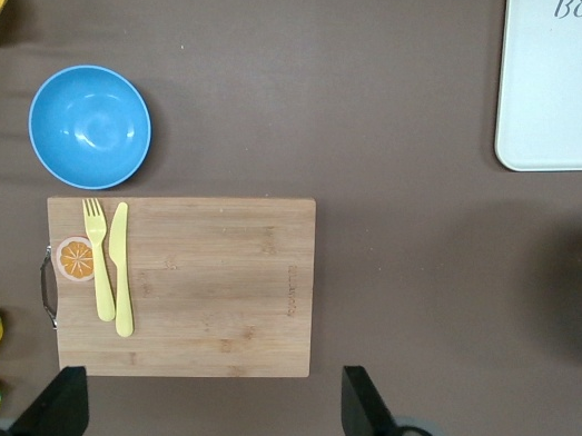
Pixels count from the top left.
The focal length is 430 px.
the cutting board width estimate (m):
0.323
